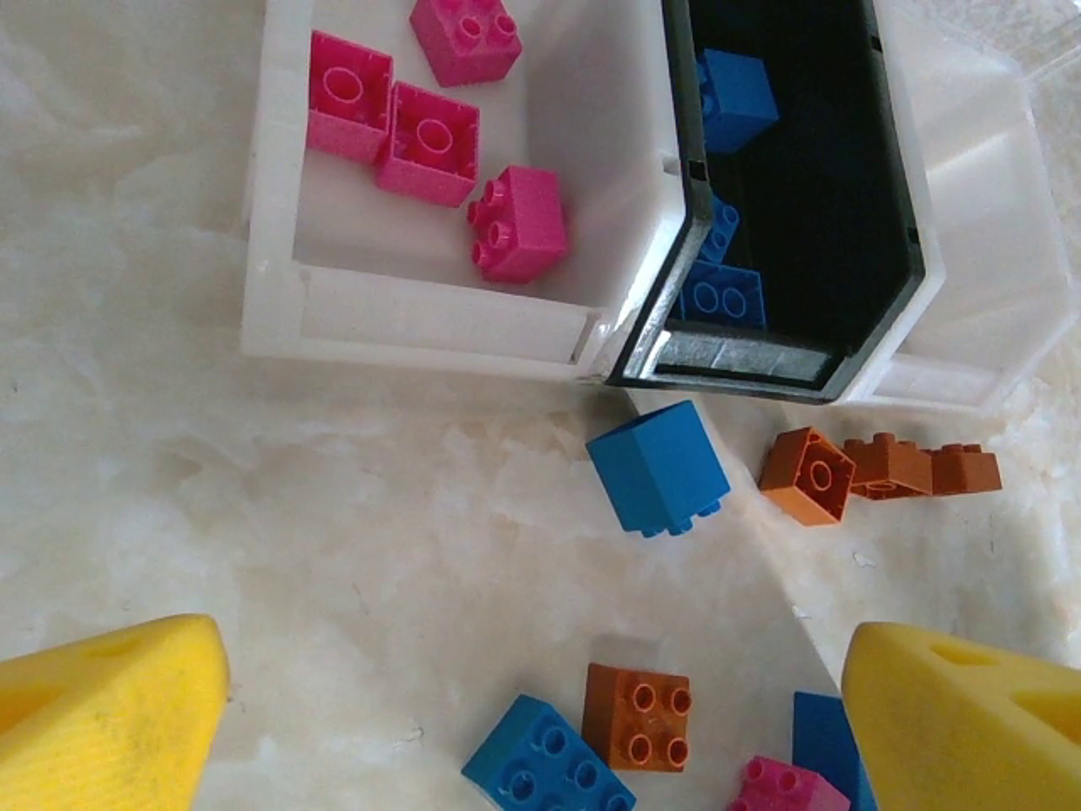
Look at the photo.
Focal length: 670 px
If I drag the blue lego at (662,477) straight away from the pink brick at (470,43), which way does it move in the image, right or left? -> right
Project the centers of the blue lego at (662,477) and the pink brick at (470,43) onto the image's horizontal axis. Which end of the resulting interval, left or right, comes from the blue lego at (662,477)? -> right
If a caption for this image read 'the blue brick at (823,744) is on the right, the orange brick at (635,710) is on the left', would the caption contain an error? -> no
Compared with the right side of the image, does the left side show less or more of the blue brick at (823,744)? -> less
